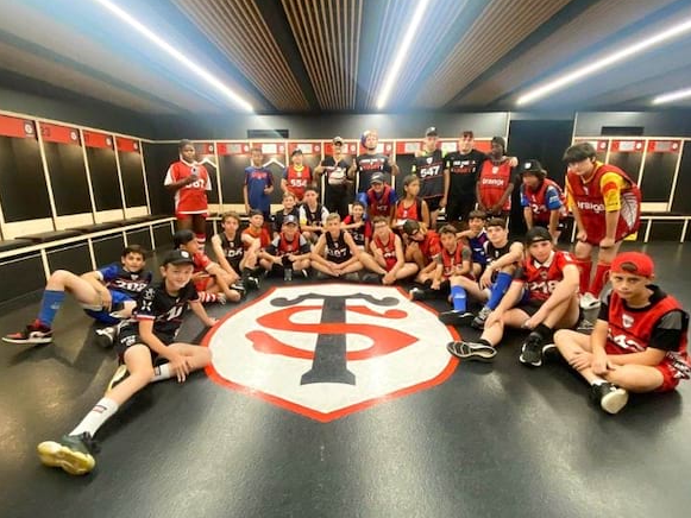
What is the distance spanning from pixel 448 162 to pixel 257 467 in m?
3.88

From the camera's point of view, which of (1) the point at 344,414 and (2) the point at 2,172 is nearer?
(1) the point at 344,414

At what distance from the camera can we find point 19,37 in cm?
339

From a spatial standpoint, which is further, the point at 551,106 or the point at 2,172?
the point at 551,106

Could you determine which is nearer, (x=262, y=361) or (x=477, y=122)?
(x=262, y=361)

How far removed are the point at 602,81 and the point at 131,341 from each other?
663 centimetres

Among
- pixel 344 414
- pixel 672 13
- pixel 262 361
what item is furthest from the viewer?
pixel 672 13

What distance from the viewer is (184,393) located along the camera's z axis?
1.85 meters

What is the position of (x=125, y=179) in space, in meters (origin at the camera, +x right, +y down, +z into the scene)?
(-3.90, -1.41, 6.01)

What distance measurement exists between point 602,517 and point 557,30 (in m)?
4.09

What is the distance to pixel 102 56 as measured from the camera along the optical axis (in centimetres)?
385

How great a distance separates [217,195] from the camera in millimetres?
7244

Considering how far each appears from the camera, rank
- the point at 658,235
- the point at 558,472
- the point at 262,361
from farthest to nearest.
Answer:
the point at 658,235 > the point at 262,361 > the point at 558,472

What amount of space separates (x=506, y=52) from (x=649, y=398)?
3923 millimetres

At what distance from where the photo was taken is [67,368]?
2147mm

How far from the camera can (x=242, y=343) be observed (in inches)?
93.2

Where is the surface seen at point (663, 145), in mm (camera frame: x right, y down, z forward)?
(6318, -2262, 6252)

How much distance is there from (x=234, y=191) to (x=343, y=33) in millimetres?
4576

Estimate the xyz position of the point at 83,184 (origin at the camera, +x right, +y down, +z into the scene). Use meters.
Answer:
(-3.85, -1.10, 5.02)

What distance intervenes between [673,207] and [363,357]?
8.21 m

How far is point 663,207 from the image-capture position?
658 centimetres

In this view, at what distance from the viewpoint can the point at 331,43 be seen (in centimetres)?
369

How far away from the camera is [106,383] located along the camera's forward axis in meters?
1.99
